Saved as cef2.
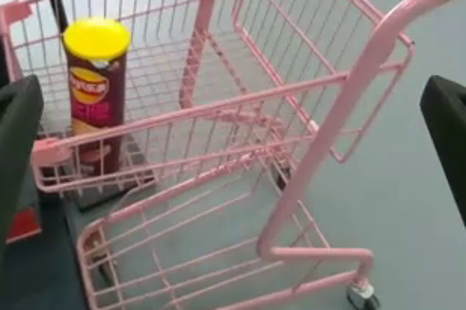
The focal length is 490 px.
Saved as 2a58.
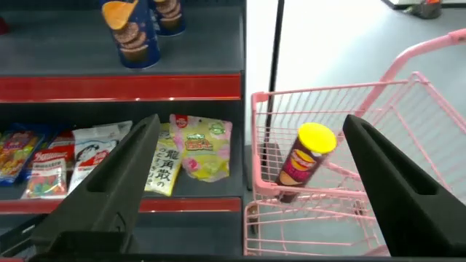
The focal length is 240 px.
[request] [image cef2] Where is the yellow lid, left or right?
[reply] left
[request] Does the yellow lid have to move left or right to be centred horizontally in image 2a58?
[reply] left
